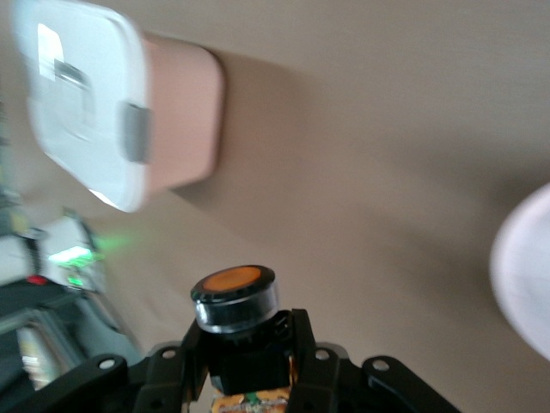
The true width of the orange switch at 234,298 is 1.3in.
